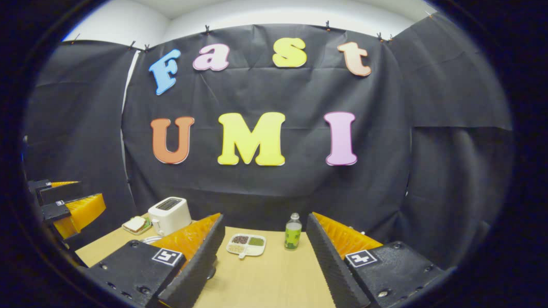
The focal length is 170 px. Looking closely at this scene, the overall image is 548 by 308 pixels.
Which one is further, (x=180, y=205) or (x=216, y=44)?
(x=216, y=44)

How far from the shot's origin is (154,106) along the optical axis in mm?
751

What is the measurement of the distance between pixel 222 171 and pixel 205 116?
0.363 meters

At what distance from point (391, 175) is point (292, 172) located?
595mm

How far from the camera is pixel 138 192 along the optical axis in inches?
31.57

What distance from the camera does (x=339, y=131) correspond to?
31.05 inches

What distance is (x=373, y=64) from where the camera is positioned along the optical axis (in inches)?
27.65

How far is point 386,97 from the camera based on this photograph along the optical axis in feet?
2.369

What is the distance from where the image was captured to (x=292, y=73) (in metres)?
0.785

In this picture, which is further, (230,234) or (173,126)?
(173,126)

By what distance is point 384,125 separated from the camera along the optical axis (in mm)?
751

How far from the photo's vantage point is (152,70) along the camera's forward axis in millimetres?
726

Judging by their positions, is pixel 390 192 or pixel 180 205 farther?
pixel 390 192

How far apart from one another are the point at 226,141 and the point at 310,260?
75.6cm

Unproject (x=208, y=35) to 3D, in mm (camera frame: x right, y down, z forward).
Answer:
(-434, -923, 785)

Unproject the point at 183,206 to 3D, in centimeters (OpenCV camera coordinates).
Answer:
(-43.7, 29.3, 67.8)

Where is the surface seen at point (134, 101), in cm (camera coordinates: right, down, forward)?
(-83.8, -36.2, 68.2)

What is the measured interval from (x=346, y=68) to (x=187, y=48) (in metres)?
1.028

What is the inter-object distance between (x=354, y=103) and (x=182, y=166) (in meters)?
1.021

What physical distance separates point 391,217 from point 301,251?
2.246 ft

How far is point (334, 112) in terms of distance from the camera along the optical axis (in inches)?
30.84
